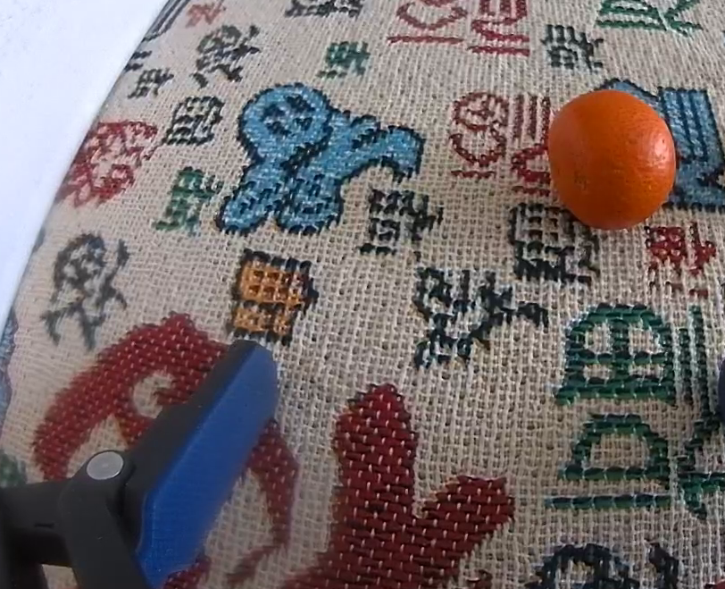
### What distance is the bright orange round mandarin @ (x=612, y=157) from the camera at? (Unit: cm) Leave out the unit.
10.5

### Point (x=552, y=111) and the woven patterned tablecloth @ (x=466, y=499): which is further from the camera?
point (x=552, y=111)

### What's the straight distance from the woven patterned tablecloth @ (x=466, y=499) over to the bright orange round mandarin @ (x=612, y=157)? (Unit: cm) Leave out the unit.
7.7

### If I'm looking through this camera, how far away is point (x=698, y=264)? (Unit: cm) Leave out the unit.
11.5

### Camera distance of point (x=262, y=375)? (Unit: cm) Leave out the unit.
11.5

